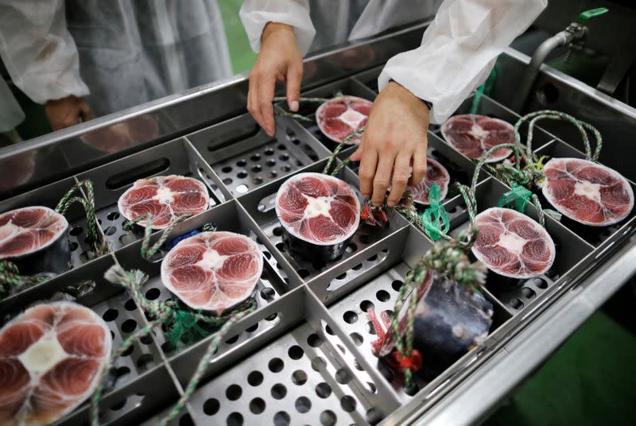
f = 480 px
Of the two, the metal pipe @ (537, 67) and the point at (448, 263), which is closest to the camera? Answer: the point at (448, 263)
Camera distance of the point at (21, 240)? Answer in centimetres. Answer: ~60.3 centimetres
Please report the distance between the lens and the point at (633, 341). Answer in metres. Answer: ~1.079 metres
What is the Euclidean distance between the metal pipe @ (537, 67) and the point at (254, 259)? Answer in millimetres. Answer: ~592 millimetres
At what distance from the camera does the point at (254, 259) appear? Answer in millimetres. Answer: ~606 millimetres
